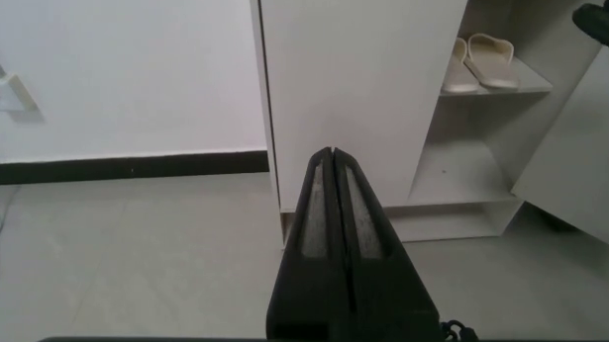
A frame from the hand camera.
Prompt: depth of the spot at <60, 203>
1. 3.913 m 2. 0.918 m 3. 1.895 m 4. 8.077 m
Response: 2

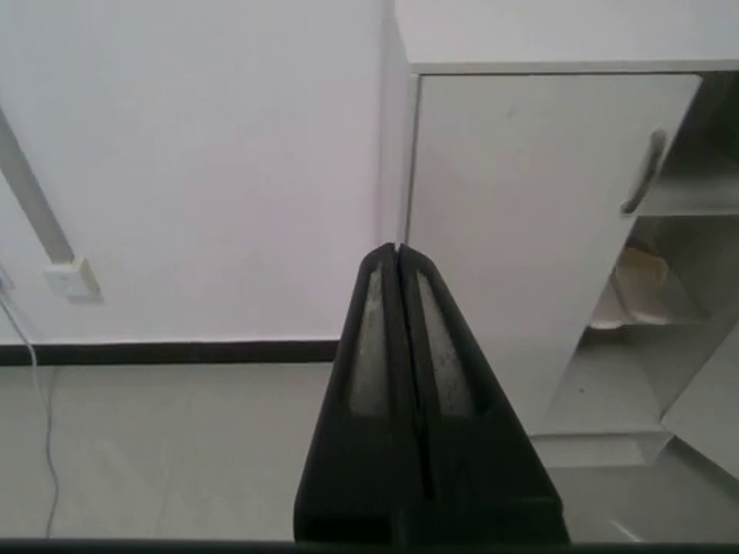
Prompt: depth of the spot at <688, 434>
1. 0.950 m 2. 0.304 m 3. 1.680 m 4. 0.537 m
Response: 1

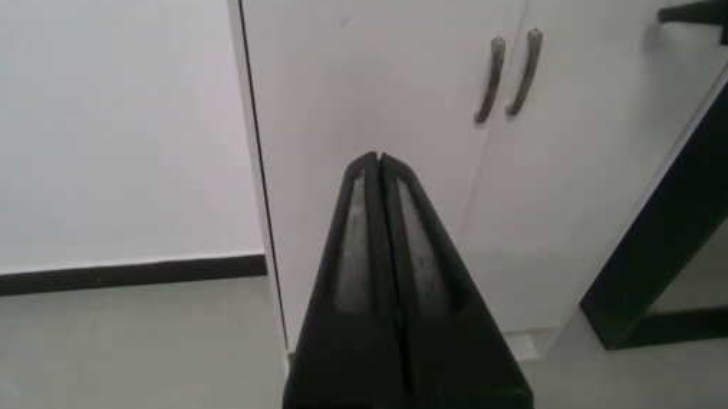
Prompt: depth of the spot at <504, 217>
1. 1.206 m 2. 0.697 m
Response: 2

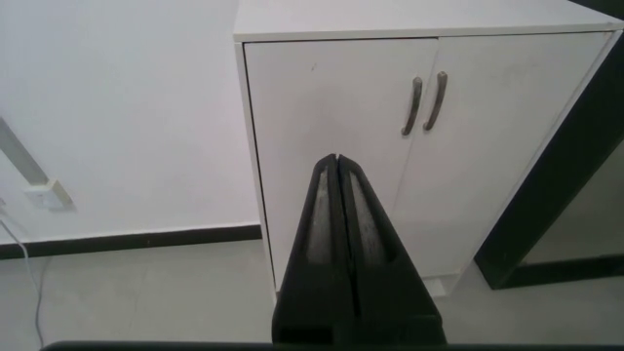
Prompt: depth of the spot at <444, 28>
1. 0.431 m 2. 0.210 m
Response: 1

